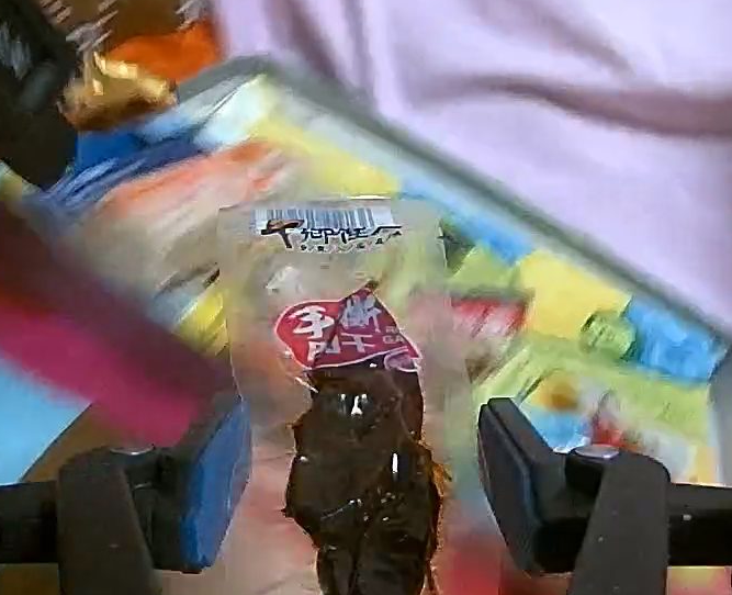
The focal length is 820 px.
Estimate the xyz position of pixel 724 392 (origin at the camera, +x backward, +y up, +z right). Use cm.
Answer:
(-44.4, -5.8, 20.7)

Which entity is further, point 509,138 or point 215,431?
point 509,138

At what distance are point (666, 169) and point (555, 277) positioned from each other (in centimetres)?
12.5

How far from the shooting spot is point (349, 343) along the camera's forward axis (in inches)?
5.87

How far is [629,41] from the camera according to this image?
48.7 cm

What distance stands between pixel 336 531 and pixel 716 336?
0.408 m

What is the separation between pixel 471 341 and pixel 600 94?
228mm

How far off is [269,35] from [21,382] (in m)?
0.323

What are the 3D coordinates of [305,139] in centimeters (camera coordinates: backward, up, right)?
(-47.8, 9.3, -3.6)

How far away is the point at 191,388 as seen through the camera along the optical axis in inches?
11.25

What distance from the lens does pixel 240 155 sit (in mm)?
344

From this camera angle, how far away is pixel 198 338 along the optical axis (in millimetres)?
271

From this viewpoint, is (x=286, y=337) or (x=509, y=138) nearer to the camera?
(x=286, y=337)

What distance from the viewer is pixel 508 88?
0.507 metres

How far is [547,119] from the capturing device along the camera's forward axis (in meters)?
0.513

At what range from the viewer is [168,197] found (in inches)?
11.44

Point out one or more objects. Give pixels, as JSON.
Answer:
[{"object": "clear packet", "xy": [344, 341]}]

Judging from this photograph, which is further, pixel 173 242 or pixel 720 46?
pixel 720 46
